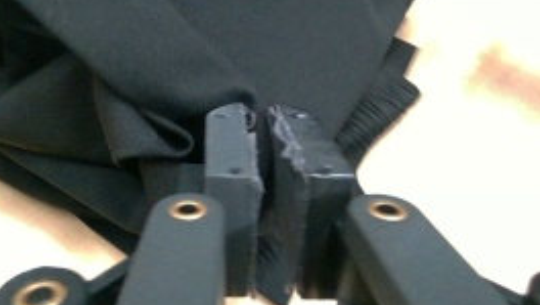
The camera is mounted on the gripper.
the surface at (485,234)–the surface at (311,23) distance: 0.148 metres
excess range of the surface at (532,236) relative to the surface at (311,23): 0.078 metres
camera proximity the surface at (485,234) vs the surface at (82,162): the surface at (82,162)
